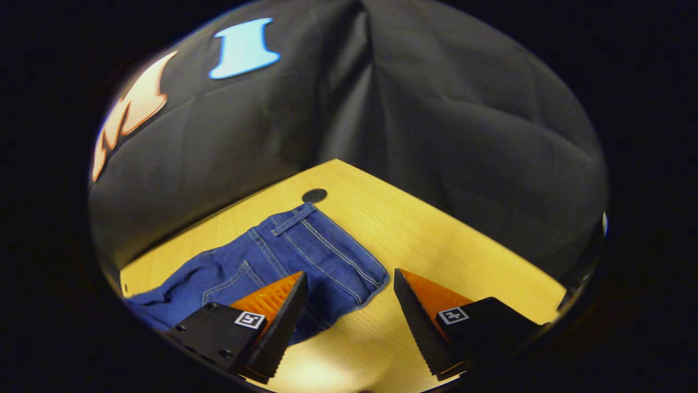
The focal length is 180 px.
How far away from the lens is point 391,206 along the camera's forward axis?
29.5 centimetres

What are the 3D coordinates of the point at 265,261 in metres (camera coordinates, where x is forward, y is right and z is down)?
(0.210, -0.117, 0.096)

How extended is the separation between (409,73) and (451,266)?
1.848 ft

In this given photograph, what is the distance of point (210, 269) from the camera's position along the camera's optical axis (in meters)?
0.19

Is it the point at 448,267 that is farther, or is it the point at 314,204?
the point at 314,204

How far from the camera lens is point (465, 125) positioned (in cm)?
38.1

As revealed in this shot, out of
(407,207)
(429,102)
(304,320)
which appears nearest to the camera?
(304,320)

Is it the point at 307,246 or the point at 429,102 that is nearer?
the point at 307,246

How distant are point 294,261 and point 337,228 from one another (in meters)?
0.08

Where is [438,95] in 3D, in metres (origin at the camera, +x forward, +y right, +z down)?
(0.371, 0.258, -0.347)

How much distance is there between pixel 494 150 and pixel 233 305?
0.63 meters

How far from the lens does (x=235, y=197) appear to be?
1.139ft

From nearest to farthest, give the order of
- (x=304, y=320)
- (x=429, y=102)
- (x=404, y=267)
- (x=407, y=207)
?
(x=304, y=320) < (x=404, y=267) < (x=407, y=207) < (x=429, y=102)

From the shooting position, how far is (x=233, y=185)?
0.33 meters

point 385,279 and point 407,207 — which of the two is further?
point 407,207

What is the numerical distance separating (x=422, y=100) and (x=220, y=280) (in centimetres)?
67.2

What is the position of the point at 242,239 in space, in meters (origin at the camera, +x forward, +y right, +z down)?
(0.244, -0.180, 0.074)

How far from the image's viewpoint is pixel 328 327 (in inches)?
5.40

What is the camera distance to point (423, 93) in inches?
15.45

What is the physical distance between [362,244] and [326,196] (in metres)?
0.14

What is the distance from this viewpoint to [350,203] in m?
0.31

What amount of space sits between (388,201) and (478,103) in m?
0.42

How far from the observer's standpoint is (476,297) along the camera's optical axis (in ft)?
0.46
